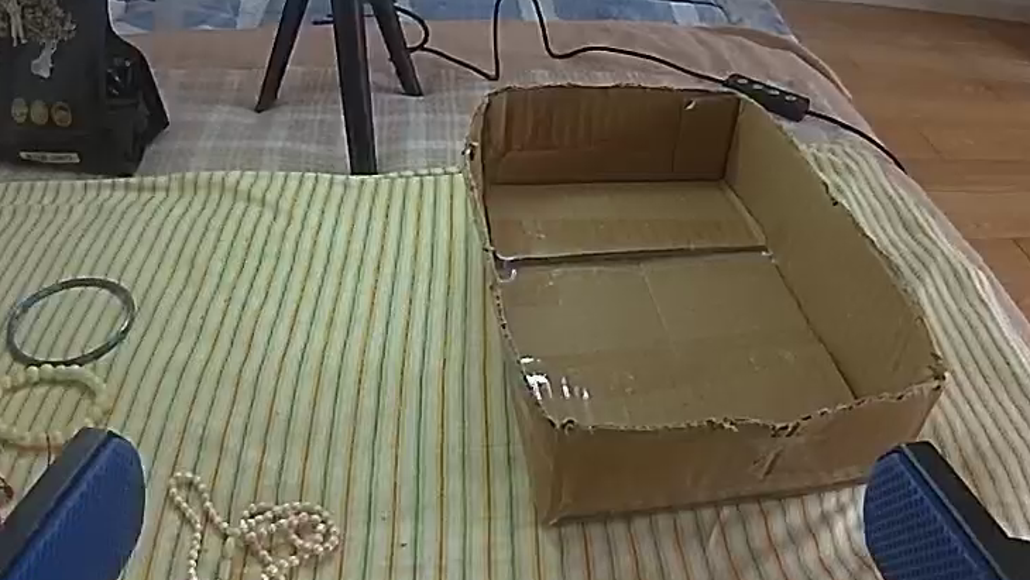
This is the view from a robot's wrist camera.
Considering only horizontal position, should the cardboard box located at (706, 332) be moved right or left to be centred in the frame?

left

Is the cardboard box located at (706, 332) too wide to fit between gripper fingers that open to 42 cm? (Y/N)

N

